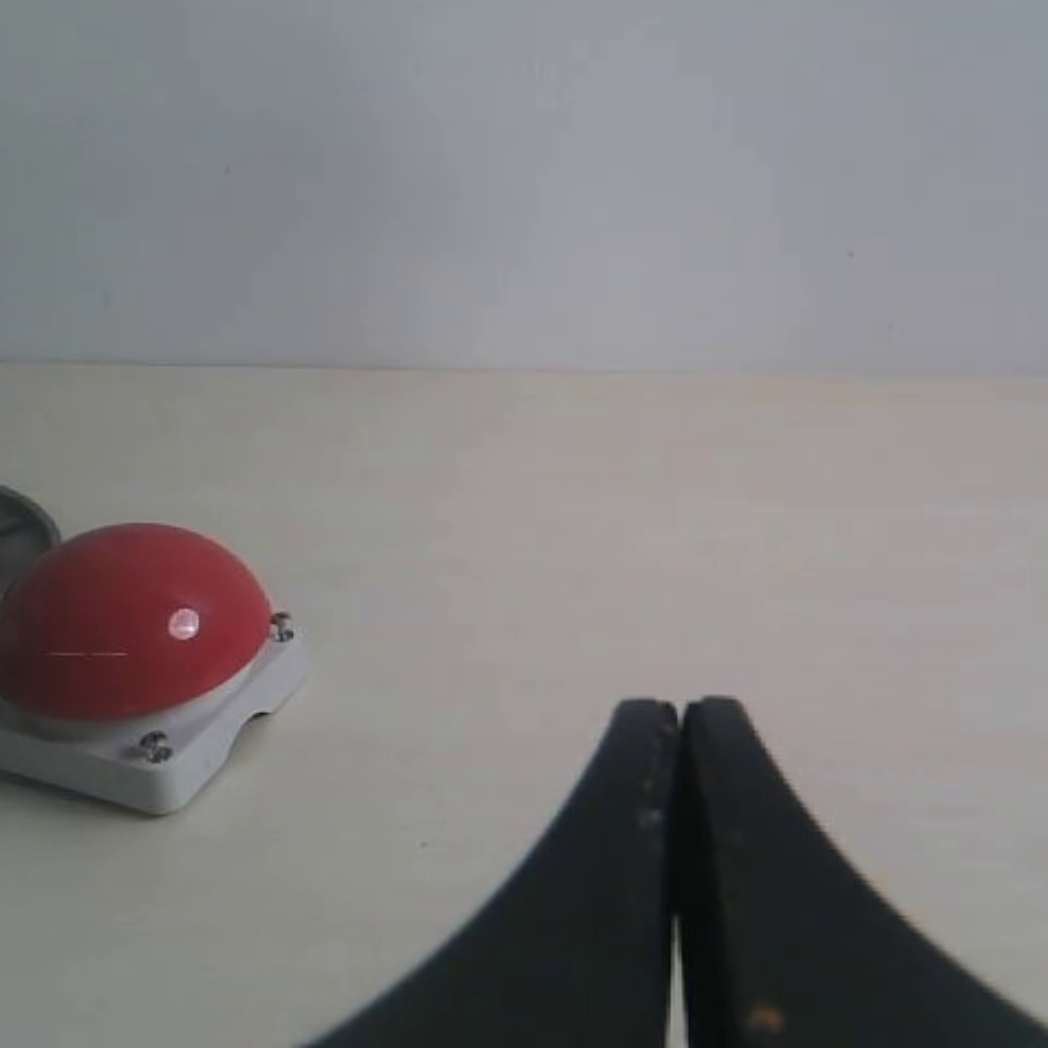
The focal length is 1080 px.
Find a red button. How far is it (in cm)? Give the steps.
Position in the image: (131, 618)
Endpoints: (103, 527), (144, 713)
Size in pixels = √((144 - 103)² + (713 - 527)²) = 190 px
Physical size ≈ 6.6 cm
Depth = focal length · physical size / size in pixels = 1080 · 6.6 / 190 = 37.5 cm
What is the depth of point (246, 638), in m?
0.372
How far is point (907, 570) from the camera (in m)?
0.509
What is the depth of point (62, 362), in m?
0.689
